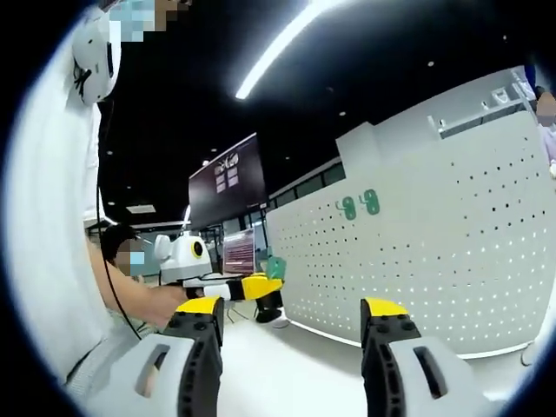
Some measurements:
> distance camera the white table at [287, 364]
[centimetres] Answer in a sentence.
The scene depth at the white table at [287, 364] is 30.6 centimetres.
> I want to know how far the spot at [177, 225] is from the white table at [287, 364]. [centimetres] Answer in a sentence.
A string stretched from the spot at [177, 225] to the white table at [287, 364] would measure 603.6 centimetres.
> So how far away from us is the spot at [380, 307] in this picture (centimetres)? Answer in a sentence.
Along the camera's viewing axis, the spot at [380, 307] is 8.3 centimetres out.
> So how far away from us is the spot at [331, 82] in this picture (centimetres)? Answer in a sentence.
The distance between the lens and the spot at [331, 82] is 184.0 centimetres.
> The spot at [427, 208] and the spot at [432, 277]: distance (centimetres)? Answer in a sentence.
A string stretched from the spot at [427, 208] to the spot at [432, 277] would measure 10.9 centimetres.
